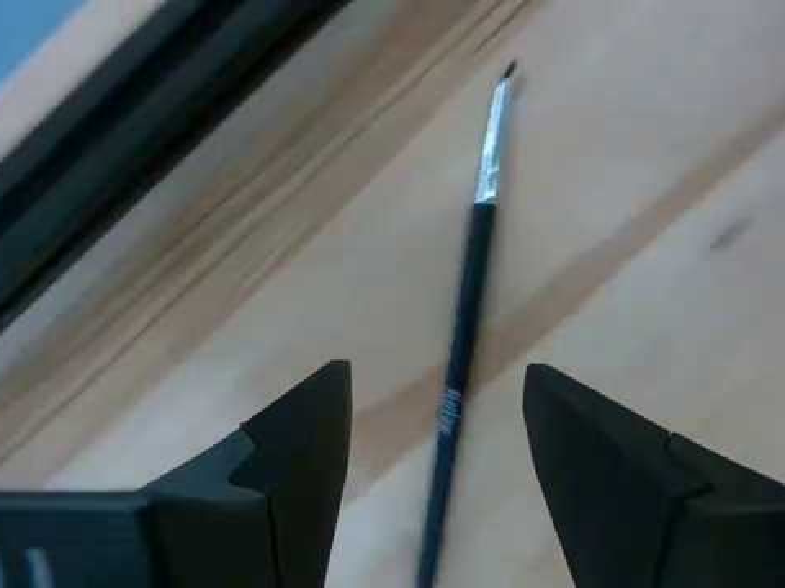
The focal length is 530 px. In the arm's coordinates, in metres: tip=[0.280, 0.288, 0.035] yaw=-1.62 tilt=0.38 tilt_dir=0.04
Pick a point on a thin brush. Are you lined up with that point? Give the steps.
Thin brush: pixel (463, 311)
Spot straight below the gripper: (443, 376)
Offset right in the picture: about 0.004 m
Offset up in the picture: about 0.017 m
Picture right, in the arm's axes = (cos(yaw), sin(yaw)) = (cos(-1.62), sin(-1.62)) = (-0.049, -0.999)
Picture up, in the arm's axes = (-sin(yaw), cos(yaw)) = (0.999, -0.049)
Move = offset right * picture right + offset up * picture up = 0.004 * (-0.049, -0.999) + 0.017 * (0.999, -0.049) = (0.017, -0.005) m
New position = tip + move = (0.280, 0.288) + (0.017, -0.005) = (0.297, 0.283) m
Length of the move = sqrt(0.017^2 + (-0.005)^2) = 0.018 m
Lined up (within 0.02 m)? 0.018 < 0.02, so yes
